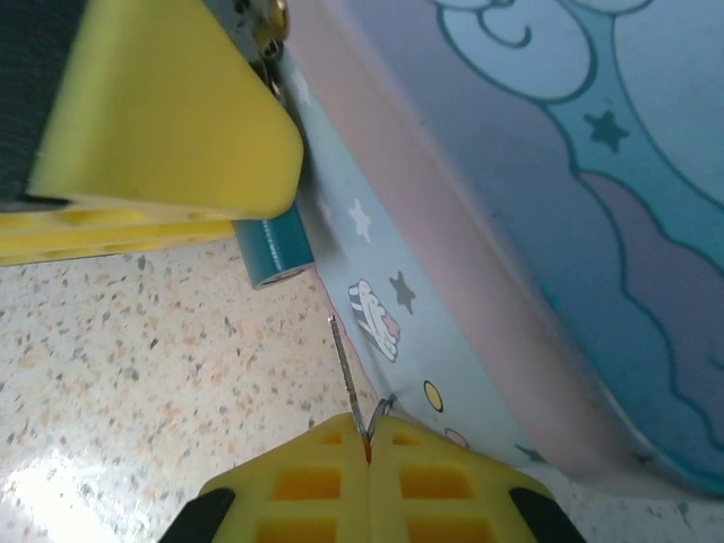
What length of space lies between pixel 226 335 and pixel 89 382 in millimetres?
48

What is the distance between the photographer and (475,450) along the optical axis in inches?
3.11

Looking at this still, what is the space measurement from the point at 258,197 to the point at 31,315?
130mm

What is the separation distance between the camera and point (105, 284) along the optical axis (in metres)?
0.154

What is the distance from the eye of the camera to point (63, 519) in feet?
0.442

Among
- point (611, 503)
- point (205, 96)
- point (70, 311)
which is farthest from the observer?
point (70, 311)

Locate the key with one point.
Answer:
[346,372]

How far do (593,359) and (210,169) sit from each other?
0.054m

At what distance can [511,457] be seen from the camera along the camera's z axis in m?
0.068

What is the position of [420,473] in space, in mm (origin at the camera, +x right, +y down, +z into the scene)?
(9, 32, 72)

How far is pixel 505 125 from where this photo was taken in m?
0.049

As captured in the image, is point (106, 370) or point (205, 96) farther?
point (106, 370)

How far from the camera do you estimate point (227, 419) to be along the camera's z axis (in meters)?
0.141

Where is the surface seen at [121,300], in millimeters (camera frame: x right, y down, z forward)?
(-84, 8, 152)

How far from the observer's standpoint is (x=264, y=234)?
0.255 ft

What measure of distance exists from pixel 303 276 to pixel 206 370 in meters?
0.044

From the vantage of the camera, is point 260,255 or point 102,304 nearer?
point 260,255

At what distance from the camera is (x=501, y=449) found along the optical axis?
0.228 feet

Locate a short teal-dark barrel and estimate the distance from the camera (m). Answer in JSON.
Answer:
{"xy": [272, 251], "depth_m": 0.078}
